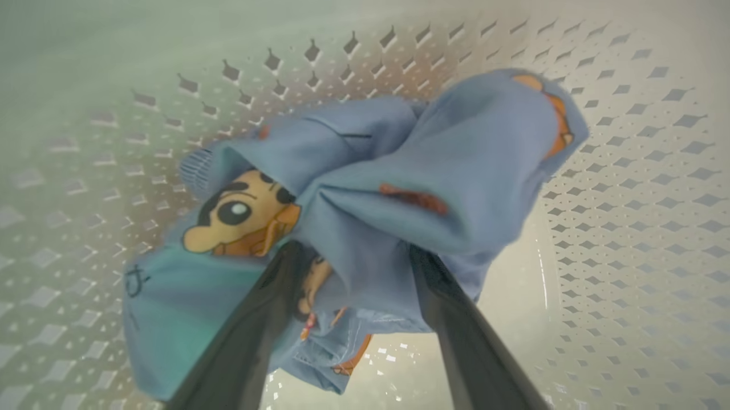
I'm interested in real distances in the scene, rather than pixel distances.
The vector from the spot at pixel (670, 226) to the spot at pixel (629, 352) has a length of 7.9 centimeters.
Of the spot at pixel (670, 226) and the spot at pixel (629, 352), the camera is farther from the spot at pixel (629, 352).
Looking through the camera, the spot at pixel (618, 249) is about 15.2 centimeters away.
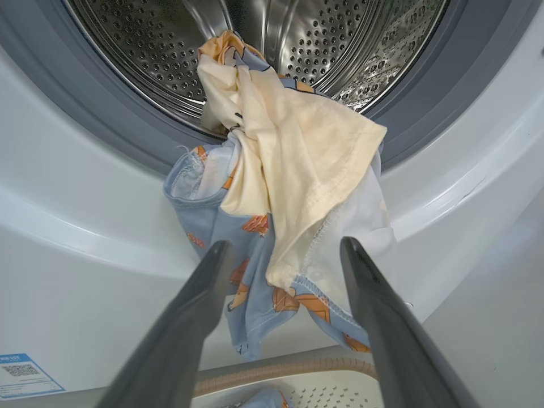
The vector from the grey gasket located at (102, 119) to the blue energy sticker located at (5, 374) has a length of 26.8 centimeters.
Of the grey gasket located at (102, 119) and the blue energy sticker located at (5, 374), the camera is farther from the blue energy sticker.
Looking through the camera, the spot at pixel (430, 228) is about 25.8 centimeters away.
